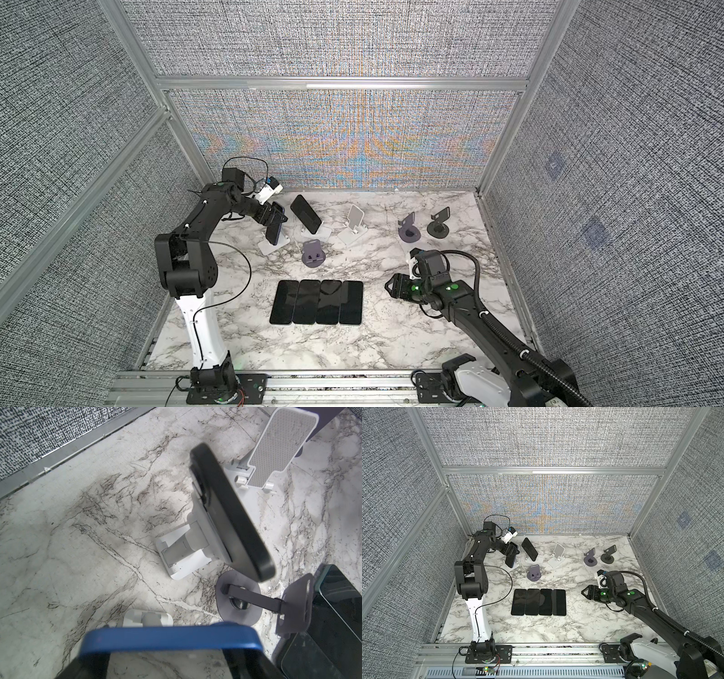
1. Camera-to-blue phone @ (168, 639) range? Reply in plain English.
5.3cm.
